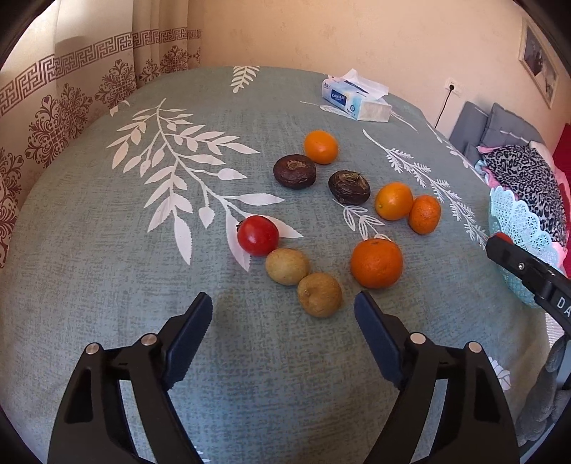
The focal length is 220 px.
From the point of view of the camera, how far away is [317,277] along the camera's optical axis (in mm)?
130

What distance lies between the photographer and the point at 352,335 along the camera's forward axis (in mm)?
128

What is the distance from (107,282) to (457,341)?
282 mm

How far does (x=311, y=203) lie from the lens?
0.20 metres

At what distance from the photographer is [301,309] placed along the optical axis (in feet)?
0.45

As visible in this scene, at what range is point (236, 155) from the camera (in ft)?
0.75

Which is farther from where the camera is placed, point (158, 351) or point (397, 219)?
point (397, 219)

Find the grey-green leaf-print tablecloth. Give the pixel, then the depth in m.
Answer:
[107, 250], 0.137 m

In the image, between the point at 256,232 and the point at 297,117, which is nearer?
the point at 256,232

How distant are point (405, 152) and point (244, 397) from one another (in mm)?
379

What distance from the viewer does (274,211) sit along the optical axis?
18.8 cm

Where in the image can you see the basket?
(517, 221)

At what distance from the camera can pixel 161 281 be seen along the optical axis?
0.13 meters

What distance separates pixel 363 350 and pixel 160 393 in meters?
0.12

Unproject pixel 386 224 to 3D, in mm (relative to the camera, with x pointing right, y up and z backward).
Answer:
(101, 11, -199)

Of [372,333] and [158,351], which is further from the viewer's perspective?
[372,333]

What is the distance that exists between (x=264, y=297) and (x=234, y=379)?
0.06 m

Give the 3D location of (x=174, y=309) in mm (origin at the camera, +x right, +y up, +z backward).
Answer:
(-70, -47, -123)

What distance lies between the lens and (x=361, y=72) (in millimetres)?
899
